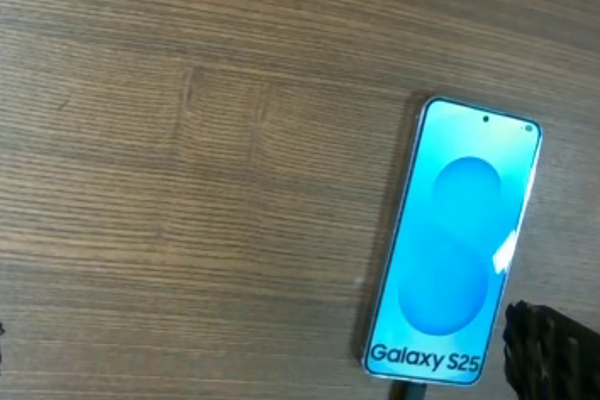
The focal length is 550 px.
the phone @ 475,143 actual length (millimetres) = 144
